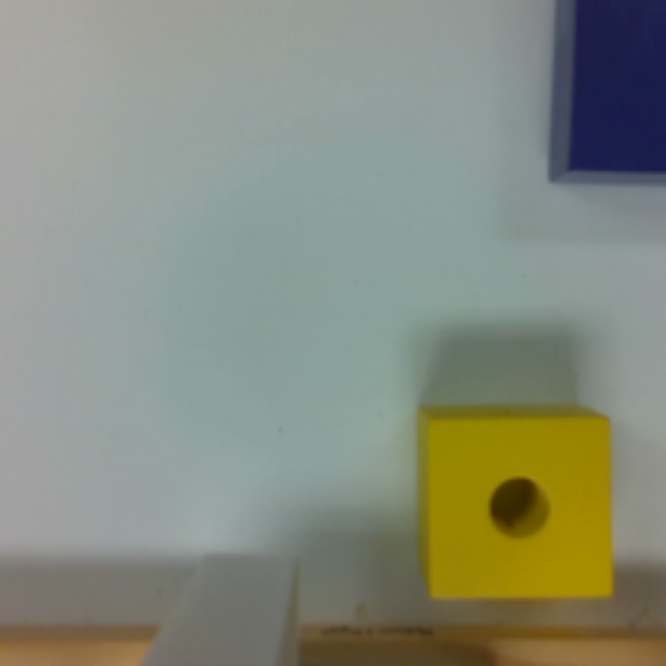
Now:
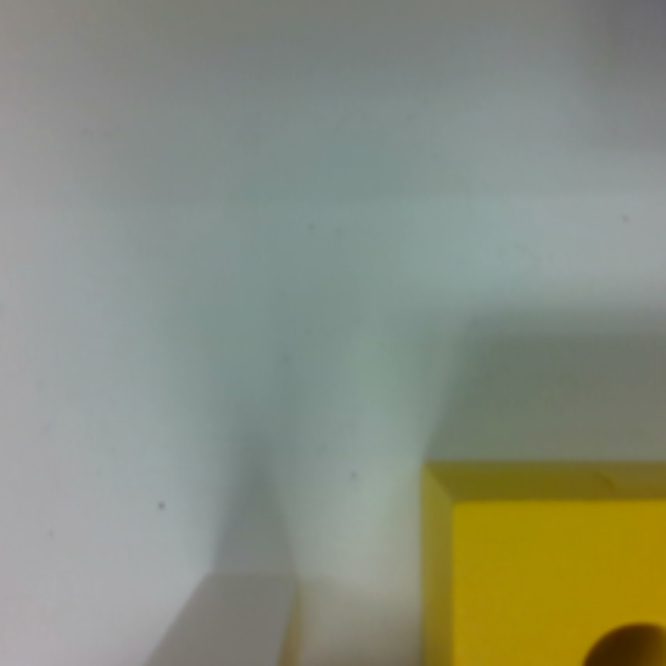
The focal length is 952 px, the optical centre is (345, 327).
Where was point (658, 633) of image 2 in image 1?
[530, 484]
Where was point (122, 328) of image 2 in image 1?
[259, 336]
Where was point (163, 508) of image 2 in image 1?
[280, 430]
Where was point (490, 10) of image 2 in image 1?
[450, 167]
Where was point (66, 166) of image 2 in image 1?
[230, 252]
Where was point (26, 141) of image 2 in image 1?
[209, 239]
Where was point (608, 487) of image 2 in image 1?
[508, 414]
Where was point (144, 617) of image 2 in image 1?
[271, 487]
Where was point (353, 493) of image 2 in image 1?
[380, 422]
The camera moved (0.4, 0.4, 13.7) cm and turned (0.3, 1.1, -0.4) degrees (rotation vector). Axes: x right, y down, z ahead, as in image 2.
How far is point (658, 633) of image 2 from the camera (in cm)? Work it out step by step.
Match in image 1: (530, 484)
Lens distortion: small
Without the rotation = (530, 484) rotated by (-0.3, -1.1, 0.4) degrees = (510, 490)
Shift in x = 510 − 658 = -148 px
Pixels from centre = 510 − 345 = 165 px
Depth = (focal length × move right − pixels from centre × move ahead) / shift = (952 × 0.4 − 165 × 13.7) / (-148) = (380.8 − 2260.5) / (-148) = -1879.7 / (-148) = 12.7 cm
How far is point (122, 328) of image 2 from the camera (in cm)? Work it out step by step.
Match in image 1: (259, 336)
Lens distortion: small
Without the rotation = (259, 336) rotated by (-0.3, -1.1, 0.4) degrees = (240, 340)
Shift in x = 240 − 122 = 118 px
Pixels from centre = 240 − 345 = -105 px
Depth = (focal length × move right − pixels from centre × move ahead) / shift = (952 × 0.4 − (-105) × 13.7) / 118 = (380.8 − (-1438.5)) / 118 = 1819.3 / 118 = 15.4 cm
